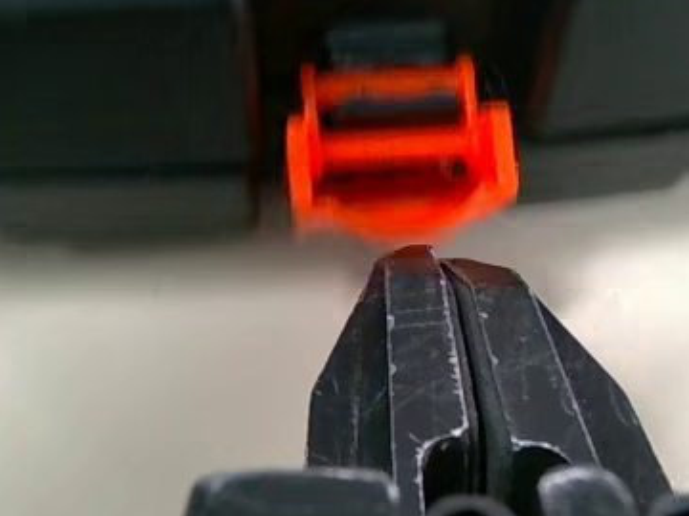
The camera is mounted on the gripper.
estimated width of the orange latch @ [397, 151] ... 28 mm.
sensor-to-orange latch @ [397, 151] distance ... 95 mm.
